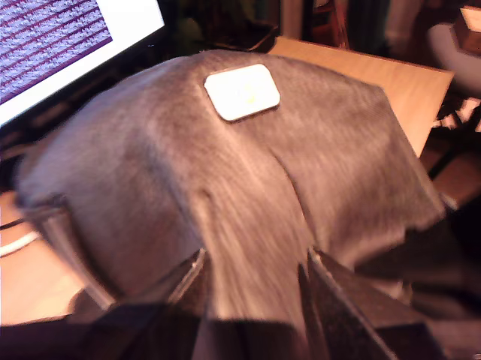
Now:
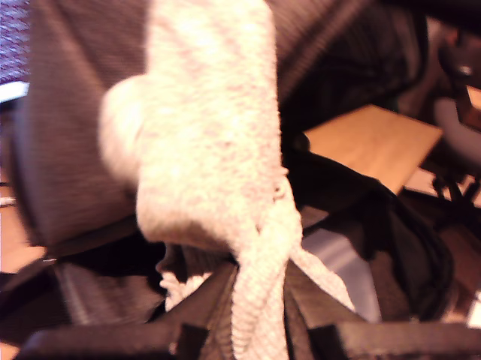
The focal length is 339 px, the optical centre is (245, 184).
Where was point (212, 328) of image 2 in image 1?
on the gripper
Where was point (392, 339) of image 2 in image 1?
on the gripper
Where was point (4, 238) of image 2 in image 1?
[22, 291]
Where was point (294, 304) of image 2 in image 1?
on the gripper
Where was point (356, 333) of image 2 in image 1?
on the gripper
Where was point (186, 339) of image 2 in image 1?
on the gripper
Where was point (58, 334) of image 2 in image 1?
on the gripper
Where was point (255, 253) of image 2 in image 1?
out of view
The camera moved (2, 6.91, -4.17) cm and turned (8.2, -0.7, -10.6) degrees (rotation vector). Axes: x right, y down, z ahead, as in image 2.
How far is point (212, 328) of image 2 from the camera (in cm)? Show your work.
In image 1: it moves with the camera, so can't triangulate
Depth ≈ 8.0 cm
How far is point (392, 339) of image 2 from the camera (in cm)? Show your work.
In image 1: it moves with the camera, so can't triangulate
Depth ≈ 5.4 cm
